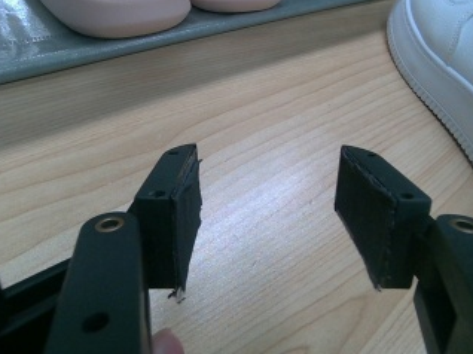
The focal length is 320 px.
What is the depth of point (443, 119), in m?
0.246
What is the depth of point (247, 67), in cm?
23.2
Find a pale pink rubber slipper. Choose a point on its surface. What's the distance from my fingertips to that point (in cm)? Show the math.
Where the fingertips would meet: at (262, 161), depth ≈ 10.8 cm
Pale pink rubber slipper: at (104, 17), depth ≈ 18.5 cm
Forward = object depth − fingertip depth = 18.5 − 10.8 = 7.7 cm
Right of the fingertips ≈ -8.8 cm
Down from the fingertips ≈ -8.7 cm
Distance = √(forward² + right² + down²) = √(7.7² + (-8.8)² + (-8.7)²) = 14.6 cm
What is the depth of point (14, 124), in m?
0.164
